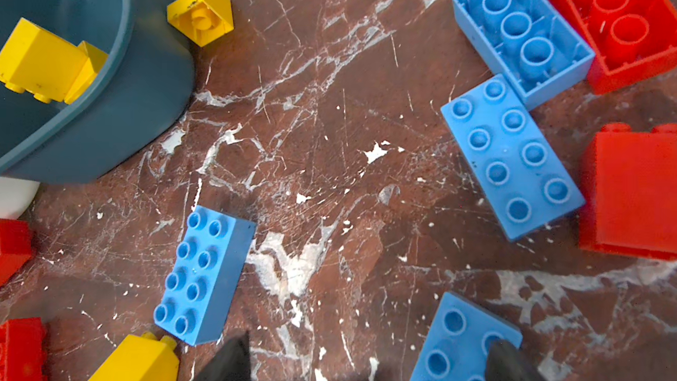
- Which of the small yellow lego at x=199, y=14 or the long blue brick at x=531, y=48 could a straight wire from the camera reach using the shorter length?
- The long blue brick.
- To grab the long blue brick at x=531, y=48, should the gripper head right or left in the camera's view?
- Right.
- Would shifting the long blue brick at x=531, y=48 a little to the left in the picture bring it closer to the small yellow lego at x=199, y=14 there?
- Yes.
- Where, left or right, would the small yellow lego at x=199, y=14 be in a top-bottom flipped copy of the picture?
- Left.
